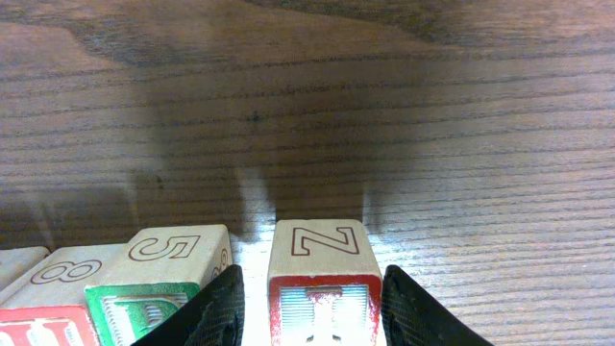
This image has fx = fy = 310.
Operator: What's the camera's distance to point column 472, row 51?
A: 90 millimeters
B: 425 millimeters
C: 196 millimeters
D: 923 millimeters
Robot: A
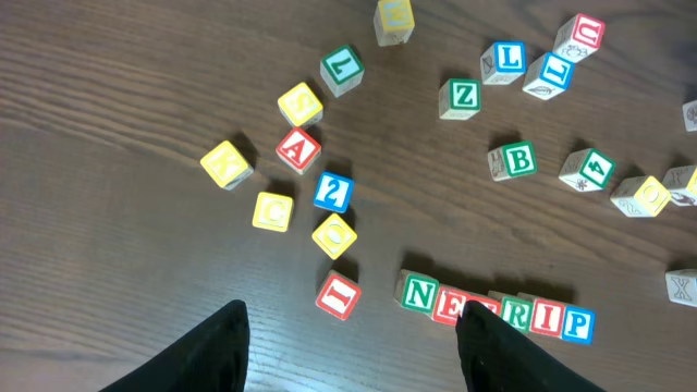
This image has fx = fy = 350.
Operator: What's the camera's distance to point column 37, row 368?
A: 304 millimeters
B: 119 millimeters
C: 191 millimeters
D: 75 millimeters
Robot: A
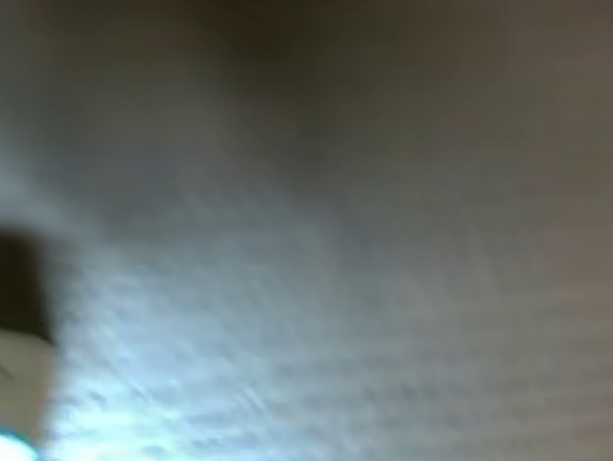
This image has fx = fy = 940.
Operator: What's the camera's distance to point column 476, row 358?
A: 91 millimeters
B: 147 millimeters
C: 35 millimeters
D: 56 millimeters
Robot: B
